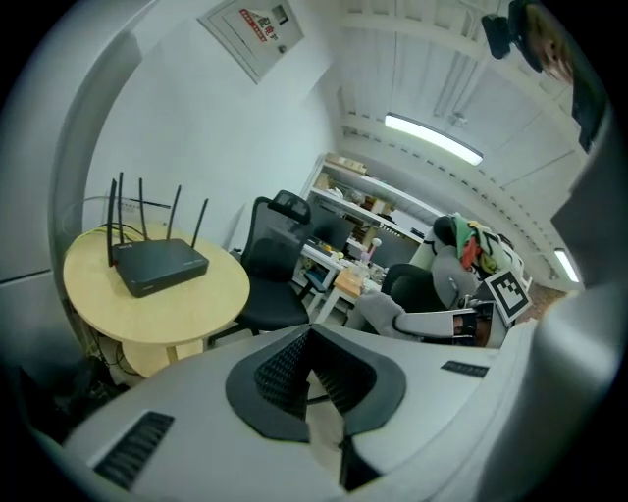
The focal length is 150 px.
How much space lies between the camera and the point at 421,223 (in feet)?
7.455

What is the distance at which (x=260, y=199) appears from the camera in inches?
41.03

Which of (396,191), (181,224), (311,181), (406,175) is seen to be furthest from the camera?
(406,175)

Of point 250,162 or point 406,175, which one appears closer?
point 250,162

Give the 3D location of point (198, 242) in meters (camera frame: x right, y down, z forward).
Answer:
(-0.524, -0.019, 0.585)

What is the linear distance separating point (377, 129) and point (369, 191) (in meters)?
1.142

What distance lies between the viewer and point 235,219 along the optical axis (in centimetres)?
103.4

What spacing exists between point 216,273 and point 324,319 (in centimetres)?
75.8

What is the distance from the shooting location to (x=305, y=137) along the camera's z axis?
135.4 centimetres

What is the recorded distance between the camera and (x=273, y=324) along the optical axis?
2.512ft

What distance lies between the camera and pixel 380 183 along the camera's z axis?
6.187ft

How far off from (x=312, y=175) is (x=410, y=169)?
1869 millimetres

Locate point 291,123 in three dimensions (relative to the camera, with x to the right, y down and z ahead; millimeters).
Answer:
(-177, -1069, 1050)

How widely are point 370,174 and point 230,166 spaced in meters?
3.052

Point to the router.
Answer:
[158, 264]

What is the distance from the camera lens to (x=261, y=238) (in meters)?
1.079

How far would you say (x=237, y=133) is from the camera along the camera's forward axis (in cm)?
69.9

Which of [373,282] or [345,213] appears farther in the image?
[345,213]
